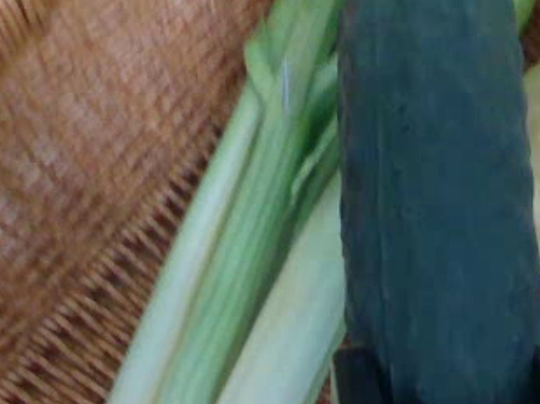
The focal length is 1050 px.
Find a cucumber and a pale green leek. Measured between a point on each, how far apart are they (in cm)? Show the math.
Cucumber: pixel (439, 203), depth ≈ 16.8 cm
Pale green leek: pixel (231, 291), depth ≈ 28.4 cm
Gap in the image plane ≈ 4.1 cm
Depth gap = 28.4 - 16.8 = 11.6 cm
Total distance = √(gap in the image plane² + depth gap²) = √(4.1² + 11.6²) = 12.3 cm
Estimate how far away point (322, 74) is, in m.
0.280
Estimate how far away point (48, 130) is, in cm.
29.3
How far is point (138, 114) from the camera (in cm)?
31.0
